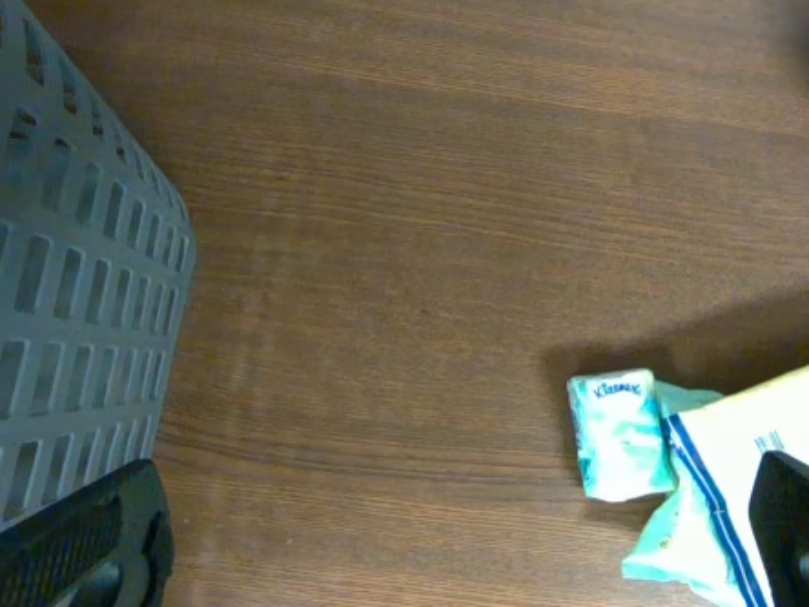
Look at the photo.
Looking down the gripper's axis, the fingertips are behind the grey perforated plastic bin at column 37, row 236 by 12 centimetres.
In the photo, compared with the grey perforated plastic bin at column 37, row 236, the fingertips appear lower.
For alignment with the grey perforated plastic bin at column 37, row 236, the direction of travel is left.
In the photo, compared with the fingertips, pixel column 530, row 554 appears lower.
